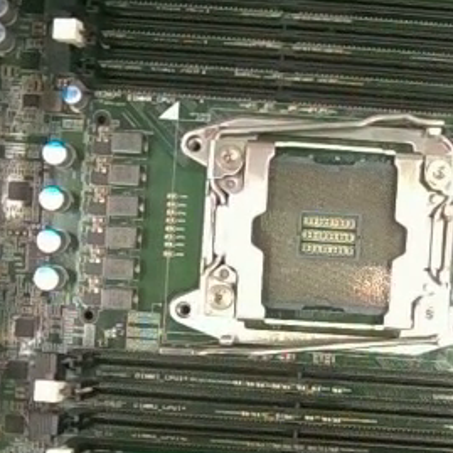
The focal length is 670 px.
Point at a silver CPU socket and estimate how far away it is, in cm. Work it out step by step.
Location: (330, 214)
Endpoints: (326, 346), (329, 122)
Span in pixels = √((329 − 326)² + (346 − 122)²) = 224 px
True span ≈ 7.6 cm
Distance from the camera = focal length × true span / span in pixels = 670 × 7.6 / 224 = 22.7 cm
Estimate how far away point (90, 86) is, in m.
0.223
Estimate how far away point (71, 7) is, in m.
0.210
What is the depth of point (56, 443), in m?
0.222
